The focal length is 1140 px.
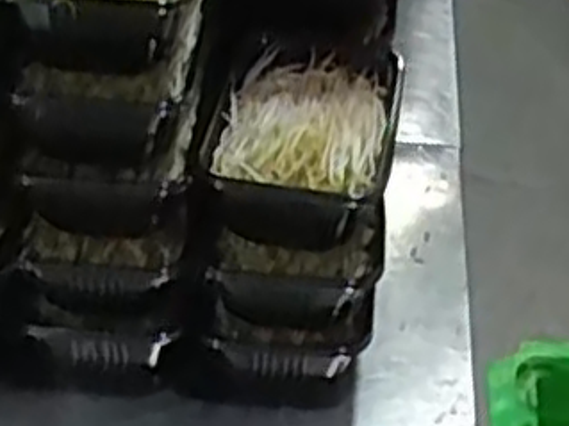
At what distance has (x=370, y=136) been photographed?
2.431ft

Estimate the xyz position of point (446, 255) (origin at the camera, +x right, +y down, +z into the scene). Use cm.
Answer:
(13.3, 3.5, 93.7)

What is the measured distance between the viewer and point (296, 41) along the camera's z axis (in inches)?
32.21

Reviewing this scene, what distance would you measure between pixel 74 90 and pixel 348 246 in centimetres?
21.0

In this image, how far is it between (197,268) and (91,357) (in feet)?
0.363

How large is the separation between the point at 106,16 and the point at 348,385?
328mm

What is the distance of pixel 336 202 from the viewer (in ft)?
2.295

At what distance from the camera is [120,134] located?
69.9 cm

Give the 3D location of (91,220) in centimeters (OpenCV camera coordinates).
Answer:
(-12.5, 0.4, 74.6)

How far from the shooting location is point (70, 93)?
683 millimetres

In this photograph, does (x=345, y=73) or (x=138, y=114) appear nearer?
(x=138, y=114)

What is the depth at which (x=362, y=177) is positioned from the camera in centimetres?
72.3

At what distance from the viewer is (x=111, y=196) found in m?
0.724

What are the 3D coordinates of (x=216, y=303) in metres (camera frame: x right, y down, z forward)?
(-0.046, 0.061, 0.778)

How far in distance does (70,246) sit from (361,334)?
0.684ft

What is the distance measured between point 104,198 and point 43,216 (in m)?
0.049

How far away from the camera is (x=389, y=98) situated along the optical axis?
2.576 feet

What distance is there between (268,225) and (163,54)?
5.12 inches

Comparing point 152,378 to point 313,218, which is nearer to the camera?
point 313,218

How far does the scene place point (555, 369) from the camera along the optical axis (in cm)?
75.7
